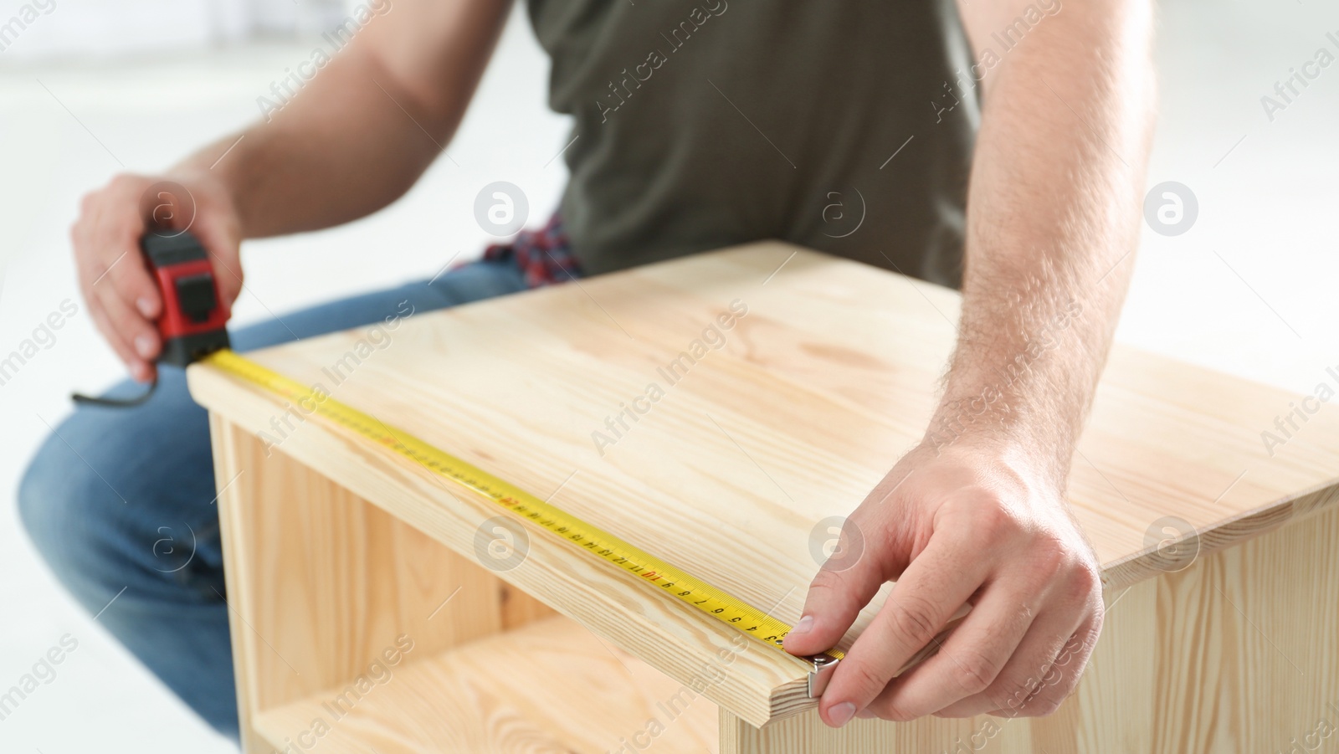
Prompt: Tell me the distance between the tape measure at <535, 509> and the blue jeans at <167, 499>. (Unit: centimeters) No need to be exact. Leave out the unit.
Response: 39

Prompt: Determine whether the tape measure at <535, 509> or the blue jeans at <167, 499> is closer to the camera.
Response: tape measure

